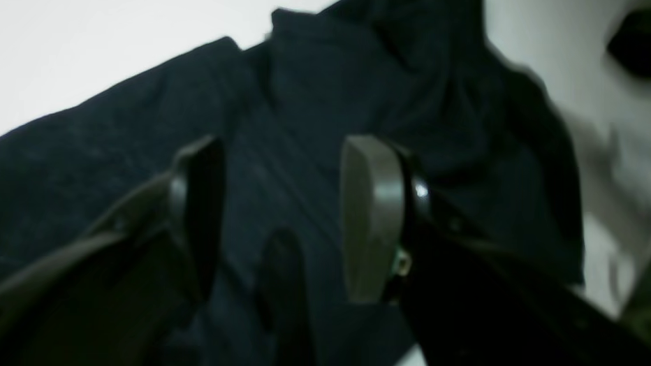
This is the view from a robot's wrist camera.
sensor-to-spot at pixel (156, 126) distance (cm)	19.0
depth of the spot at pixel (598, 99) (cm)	38.4
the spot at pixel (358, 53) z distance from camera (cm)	26.3
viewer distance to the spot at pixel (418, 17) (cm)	29.9
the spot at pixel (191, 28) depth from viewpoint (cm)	21.4
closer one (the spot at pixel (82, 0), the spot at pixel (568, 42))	spot at pixel (82, 0)
